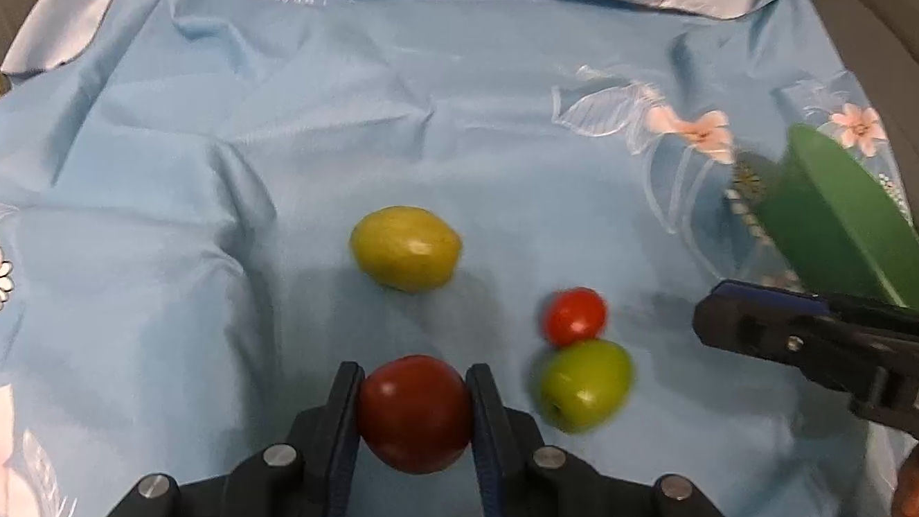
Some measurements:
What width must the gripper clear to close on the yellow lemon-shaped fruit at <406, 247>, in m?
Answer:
Best guess: 0.045 m.
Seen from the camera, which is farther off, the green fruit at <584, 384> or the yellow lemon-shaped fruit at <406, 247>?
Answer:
The more distant is the yellow lemon-shaped fruit.
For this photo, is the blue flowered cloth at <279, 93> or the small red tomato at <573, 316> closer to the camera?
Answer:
Closer: the small red tomato
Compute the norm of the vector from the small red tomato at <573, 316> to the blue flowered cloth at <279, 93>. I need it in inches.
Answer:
Around 7.8 in, point to point.
